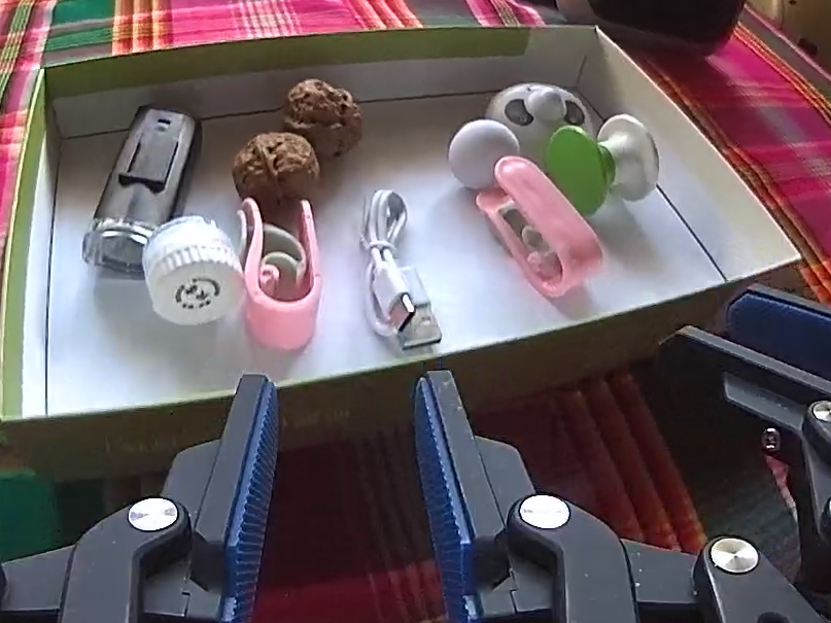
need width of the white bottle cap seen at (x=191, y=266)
2.6 cm

